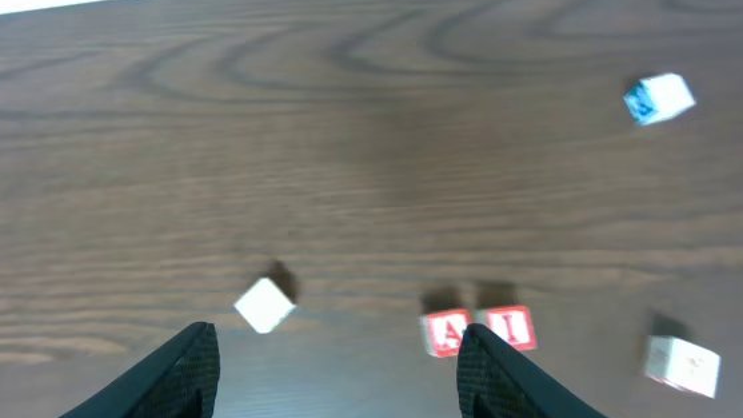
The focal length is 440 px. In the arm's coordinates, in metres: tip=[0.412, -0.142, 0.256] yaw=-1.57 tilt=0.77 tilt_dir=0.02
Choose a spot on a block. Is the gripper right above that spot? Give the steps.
Block: pixel (658, 98)
Going straight down, the gripper lands at: (338, 336)
Error right in the image ≈ 0.270 m
Error up in the image ≈ 0.192 m
Image right, in the arm's axes = (cos(yaw), sin(yaw)) = (cos(-1.57), sin(-1.57)) = (0.001, -1.000)
Image up, in the arm's axes = (-sin(yaw), cos(yaw)) = (1.000, 0.001)
Move = error right * image right + error up * image up = 0.270 * (0.001, -1.000) + 0.192 * (1.000, 0.001) = (0.192, -0.270) m
Goal = tip + move = (0.412, -0.142) + (0.192, -0.270) = (0.604, -0.412) m
Length of the move = sqrt(0.192^2 + (-0.270)^2) = 0.331 m
Lined up (within 0.02 m)? 0.331 >= 0.02, so no
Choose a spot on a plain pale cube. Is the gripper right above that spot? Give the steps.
Plain pale cube: pixel (264, 305)
Going straight down, the gripper lands at: (338, 336)
Error right in the image ≈ -0.055 m
Error up in the image ≈ 0.022 m
Image right, in the arm's axes = (cos(yaw), sin(yaw)) = (cos(-1.57), sin(-1.57)) = (0.001, -1.000)
Image up, in the arm's axes = (-sin(yaw), cos(yaw)) = (1.000, 0.001)
Move = error right * image right + error up * image up = -0.055 * (0.001, -1.000) + 0.022 * (1.000, 0.001) = (0.022, 0.055) m
Goal = tip + move = (0.412, -0.142) + (0.022, 0.055) = (0.434, -0.087) m
Length of the move = sqrt(0.022^2 + 0.055^2) = 0.059 m
Lined up (within 0.02 m)? 0.059 >= 0.02, so no
